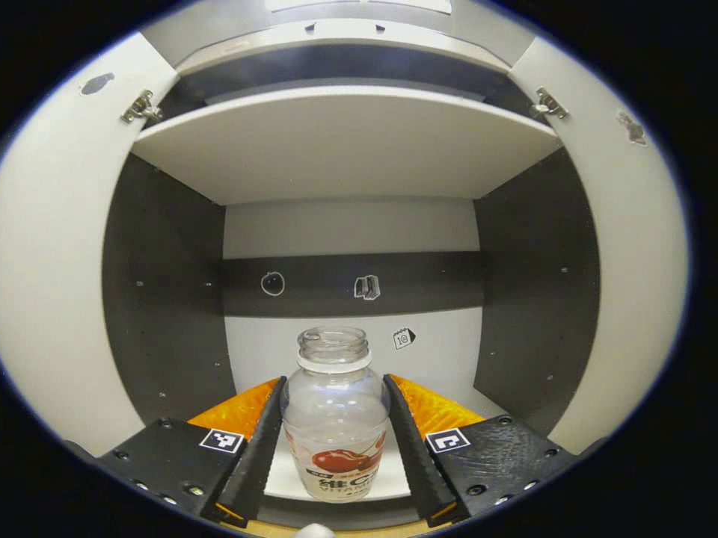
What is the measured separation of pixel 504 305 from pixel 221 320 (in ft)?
1.553

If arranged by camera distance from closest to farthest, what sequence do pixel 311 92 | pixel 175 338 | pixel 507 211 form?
pixel 311 92, pixel 175 338, pixel 507 211

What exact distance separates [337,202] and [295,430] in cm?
37.0

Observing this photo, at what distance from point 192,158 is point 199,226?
5.38 inches

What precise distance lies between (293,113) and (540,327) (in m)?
0.391

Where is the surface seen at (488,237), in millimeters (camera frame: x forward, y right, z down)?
(382, 230, -64)

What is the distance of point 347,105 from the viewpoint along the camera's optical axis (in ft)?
0.528

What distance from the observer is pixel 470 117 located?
16.9cm

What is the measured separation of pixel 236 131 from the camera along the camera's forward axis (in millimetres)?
172

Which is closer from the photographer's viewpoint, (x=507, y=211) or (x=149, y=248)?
(x=149, y=248)

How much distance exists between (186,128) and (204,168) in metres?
0.090

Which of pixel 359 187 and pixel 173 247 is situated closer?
pixel 173 247

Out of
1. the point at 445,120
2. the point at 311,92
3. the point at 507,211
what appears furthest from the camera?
the point at 507,211

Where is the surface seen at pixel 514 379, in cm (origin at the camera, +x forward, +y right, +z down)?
(27.8, 24.6, 19.0)

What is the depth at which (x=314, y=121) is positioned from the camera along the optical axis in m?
0.181

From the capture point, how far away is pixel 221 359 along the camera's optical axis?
0.337 meters

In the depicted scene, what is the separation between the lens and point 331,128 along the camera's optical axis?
0.197 meters

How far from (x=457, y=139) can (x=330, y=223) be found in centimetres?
24.8

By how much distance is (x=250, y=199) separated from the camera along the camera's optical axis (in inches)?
14.18

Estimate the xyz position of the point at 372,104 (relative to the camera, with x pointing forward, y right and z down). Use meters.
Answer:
(0.160, 0.014, -0.160)

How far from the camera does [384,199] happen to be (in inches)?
15.80

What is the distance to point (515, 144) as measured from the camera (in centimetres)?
20.1
